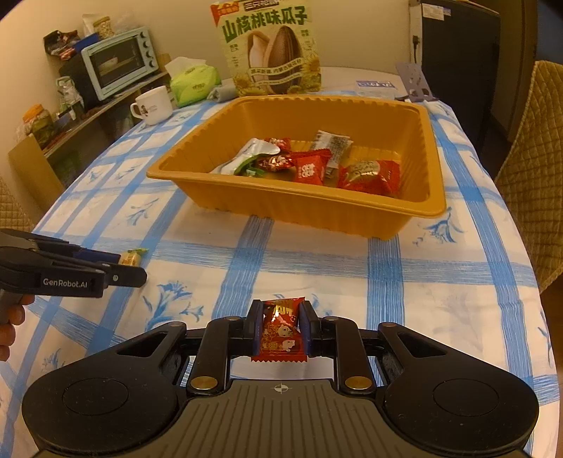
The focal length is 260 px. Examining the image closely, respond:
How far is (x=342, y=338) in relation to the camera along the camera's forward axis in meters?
0.08

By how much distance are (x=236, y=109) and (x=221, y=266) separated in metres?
0.25

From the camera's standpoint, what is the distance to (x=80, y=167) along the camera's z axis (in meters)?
1.06

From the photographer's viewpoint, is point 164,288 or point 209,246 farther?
point 209,246

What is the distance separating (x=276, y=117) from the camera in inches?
13.80

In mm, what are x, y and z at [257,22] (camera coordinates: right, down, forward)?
(-48, -438, 382)

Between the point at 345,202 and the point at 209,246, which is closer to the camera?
the point at 345,202

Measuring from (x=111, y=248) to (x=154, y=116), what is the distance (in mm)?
429

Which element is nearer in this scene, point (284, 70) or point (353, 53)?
point (284, 70)

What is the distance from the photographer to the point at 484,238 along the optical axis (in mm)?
204

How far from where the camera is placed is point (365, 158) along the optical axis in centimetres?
31.2

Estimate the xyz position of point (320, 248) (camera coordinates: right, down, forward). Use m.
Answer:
(0.034, 0.004, 0.227)

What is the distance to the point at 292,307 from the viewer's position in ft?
0.43

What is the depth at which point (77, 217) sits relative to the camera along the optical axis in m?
0.35

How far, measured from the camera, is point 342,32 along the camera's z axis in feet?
2.79

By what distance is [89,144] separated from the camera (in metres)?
1.11

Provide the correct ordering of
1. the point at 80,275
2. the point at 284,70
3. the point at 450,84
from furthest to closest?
1. the point at 450,84
2. the point at 284,70
3. the point at 80,275

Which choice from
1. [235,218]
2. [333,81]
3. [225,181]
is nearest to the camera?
[225,181]

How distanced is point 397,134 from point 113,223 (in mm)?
399

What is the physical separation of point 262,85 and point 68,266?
0.51m

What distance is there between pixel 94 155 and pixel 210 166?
1332 mm

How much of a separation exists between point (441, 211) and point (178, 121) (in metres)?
0.59

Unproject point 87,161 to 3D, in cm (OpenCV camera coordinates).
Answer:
(-106.5, -45.2, 110.1)
